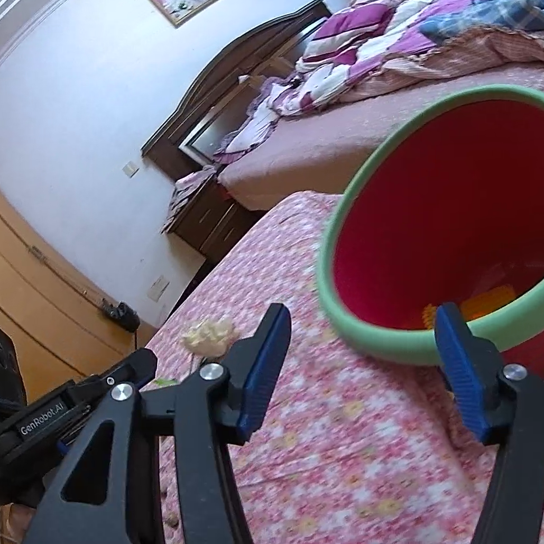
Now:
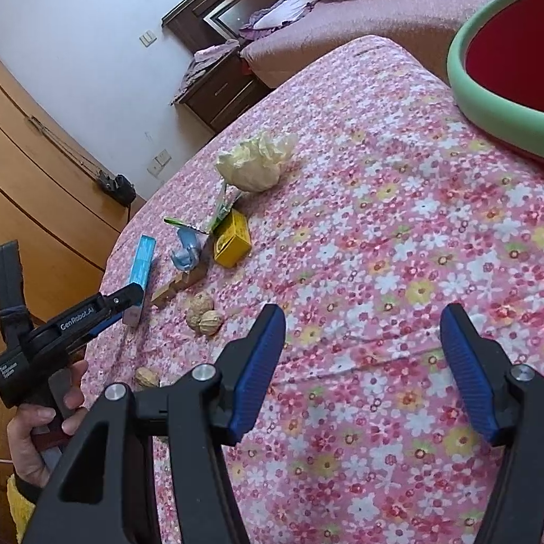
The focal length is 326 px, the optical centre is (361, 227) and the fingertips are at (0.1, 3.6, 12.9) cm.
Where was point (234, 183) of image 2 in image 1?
[197, 353]
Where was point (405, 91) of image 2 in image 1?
[301, 274]
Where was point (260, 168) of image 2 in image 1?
[209, 346]
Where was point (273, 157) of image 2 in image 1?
[216, 337]
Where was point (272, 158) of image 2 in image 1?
[216, 338]
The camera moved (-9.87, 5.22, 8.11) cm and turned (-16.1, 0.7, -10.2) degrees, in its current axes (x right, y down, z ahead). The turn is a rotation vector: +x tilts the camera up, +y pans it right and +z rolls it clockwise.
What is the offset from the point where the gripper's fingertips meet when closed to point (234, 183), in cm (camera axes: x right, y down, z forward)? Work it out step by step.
Same point in image 1: (197, 353)
Lens distortion: too large to triangulate
Depth by eye ≈ 24.4 cm
Right of the camera ≈ -10.1 cm
Down from the camera ≈ -3.5 cm
Offset = (right, down, depth) − fingertips = (-10.1, -3.5, 24.4) − (0.1, 3.6, 12.9) = (-10.2, -7.1, 11.5) cm
Is that point where the fingertips would close? no
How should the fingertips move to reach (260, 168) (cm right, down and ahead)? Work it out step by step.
Same point in image 1: (209, 346)
Lens distortion: too large to triangulate
Depth by eye ≈ 23.6 cm
Right of the camera ≈ -7.7 cm
Down from the camera ≈ -4.5 cm
Offset = (right, down, depth) − fingertips = (-7.7, -4.5, 23.6) − (0.1, 3.6, 12.9) = (-7.8, -8.1, 10.7) cm
Is that point where the fingertips would close? no
